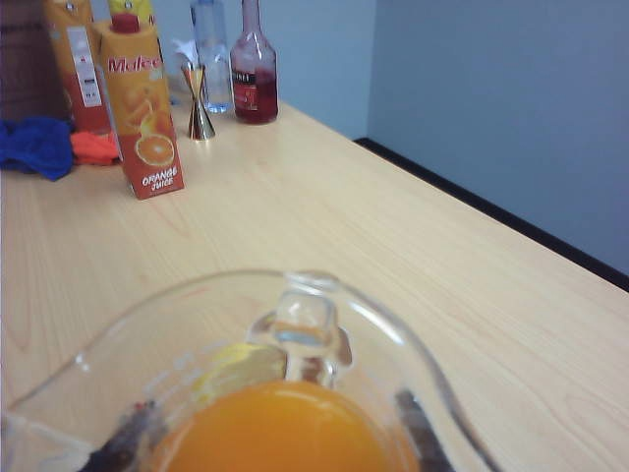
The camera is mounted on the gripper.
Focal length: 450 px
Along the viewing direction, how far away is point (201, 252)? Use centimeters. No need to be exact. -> 56cm
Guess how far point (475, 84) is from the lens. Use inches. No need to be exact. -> 68in
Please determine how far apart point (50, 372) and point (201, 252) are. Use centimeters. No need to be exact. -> 21cm
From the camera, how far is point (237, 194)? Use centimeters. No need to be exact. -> 68cm
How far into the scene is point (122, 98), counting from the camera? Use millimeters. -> 574mm
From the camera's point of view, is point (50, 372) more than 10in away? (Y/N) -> Y
